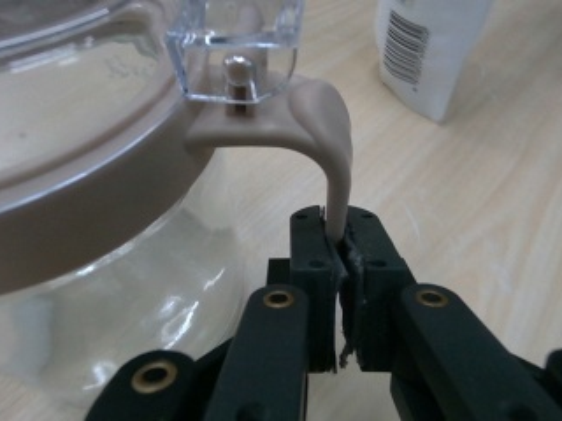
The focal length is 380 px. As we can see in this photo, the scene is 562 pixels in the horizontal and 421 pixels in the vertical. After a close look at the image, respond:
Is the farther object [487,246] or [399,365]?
[487,246]

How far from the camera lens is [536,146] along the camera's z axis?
0.190m

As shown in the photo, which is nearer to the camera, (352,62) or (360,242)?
(360,242)

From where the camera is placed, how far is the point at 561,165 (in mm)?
182

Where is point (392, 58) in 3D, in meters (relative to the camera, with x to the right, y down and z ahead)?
(0.059, -0.080, 0.197)

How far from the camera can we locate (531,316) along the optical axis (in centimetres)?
13.5

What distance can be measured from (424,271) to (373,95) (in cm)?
11.4

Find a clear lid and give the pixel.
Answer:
[36,35]

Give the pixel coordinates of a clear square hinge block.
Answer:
[236,42]

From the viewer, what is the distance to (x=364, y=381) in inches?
4.78

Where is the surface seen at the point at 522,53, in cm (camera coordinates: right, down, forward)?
(16.2, -10.5, 24.5)

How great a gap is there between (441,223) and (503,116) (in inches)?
3.62

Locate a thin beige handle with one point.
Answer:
[332, 148]

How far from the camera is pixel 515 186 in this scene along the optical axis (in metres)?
0.174

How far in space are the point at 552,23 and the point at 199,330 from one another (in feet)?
1.068

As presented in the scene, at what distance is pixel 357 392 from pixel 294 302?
0.227 ft

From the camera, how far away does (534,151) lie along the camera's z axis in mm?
188

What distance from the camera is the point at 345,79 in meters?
0.225

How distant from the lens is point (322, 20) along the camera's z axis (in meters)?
0.271
